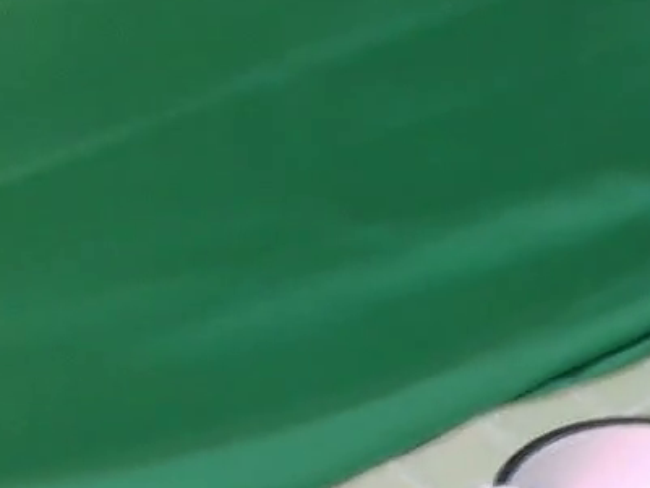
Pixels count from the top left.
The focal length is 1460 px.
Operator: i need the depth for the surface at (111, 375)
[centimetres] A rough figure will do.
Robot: 54 centimetres, roughly.
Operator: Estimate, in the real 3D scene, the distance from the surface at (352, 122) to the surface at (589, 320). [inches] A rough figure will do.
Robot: About 7 inches, straight-line.
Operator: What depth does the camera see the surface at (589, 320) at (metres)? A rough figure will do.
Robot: Maybe 0.66 metres.
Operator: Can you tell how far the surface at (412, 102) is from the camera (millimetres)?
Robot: Roughly 559 millimetres from the viewpoint.
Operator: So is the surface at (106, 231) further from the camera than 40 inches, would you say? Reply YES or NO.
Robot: NO
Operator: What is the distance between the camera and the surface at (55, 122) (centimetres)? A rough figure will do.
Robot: It's about 48 centimetres away.
